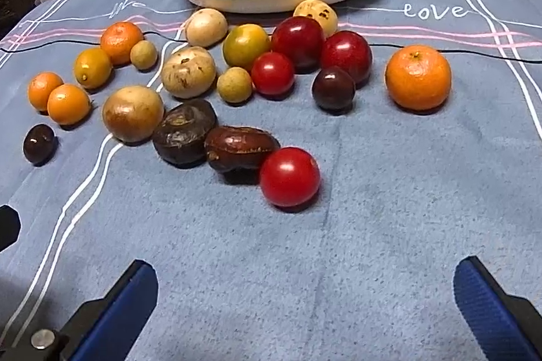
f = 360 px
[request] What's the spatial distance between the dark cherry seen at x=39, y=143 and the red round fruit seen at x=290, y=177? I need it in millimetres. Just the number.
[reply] 203
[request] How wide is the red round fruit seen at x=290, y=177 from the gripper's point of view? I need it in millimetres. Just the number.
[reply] 31
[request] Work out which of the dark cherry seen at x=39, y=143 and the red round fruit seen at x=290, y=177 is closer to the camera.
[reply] red round fruit
